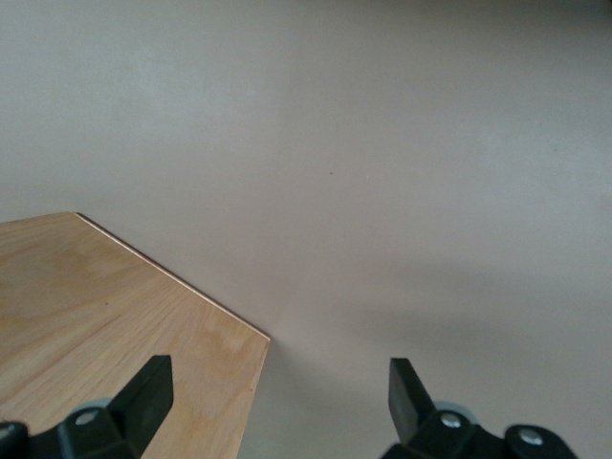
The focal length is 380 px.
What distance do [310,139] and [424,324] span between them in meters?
0.334

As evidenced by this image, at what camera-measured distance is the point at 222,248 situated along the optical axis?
59.6cm

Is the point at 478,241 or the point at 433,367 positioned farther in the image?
the point at 433,367

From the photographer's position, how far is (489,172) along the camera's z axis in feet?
1.731

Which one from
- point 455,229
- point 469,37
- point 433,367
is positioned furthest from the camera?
point 433,367

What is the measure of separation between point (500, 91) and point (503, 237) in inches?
7.91

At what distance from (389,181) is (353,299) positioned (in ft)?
0.634

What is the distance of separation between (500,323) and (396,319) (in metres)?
0.155

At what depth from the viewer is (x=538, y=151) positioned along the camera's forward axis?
517mm

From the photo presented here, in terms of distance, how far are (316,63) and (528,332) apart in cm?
50.5

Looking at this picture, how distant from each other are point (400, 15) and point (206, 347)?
507 mm

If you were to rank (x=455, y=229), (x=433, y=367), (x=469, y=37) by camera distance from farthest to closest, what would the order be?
(x=433, y=367)
(x=455, y=229)
(x=469, y=37)

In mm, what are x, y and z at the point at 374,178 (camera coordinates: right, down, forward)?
(90, -70, 546)

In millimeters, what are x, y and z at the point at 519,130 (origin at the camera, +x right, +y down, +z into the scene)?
(279, -130, 513)

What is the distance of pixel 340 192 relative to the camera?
0.555 metres

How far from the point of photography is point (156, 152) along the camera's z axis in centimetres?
57.0

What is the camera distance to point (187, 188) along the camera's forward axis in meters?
0.578

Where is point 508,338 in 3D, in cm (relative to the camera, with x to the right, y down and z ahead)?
(30.1, 17.2, 58.5)

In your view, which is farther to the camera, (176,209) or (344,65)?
(176,209)

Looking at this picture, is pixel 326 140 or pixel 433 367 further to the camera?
pixel 433 367

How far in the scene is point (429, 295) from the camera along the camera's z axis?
1.904 feet

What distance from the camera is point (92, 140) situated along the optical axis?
1.890ft

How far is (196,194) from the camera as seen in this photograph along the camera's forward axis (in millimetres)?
580
